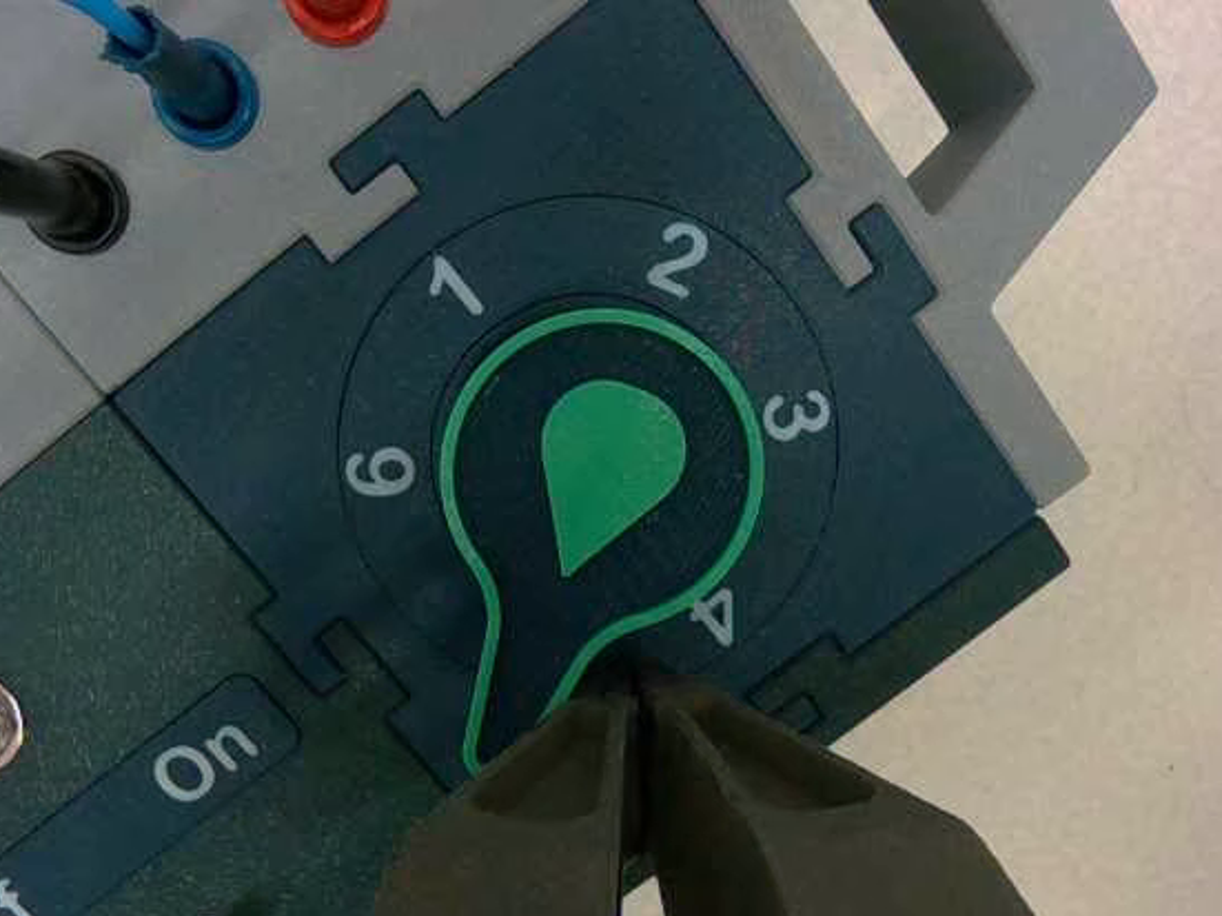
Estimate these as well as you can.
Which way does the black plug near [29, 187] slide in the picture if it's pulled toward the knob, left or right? right
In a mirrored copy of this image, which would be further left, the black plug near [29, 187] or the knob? the knob
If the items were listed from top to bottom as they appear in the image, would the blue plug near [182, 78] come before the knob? yes
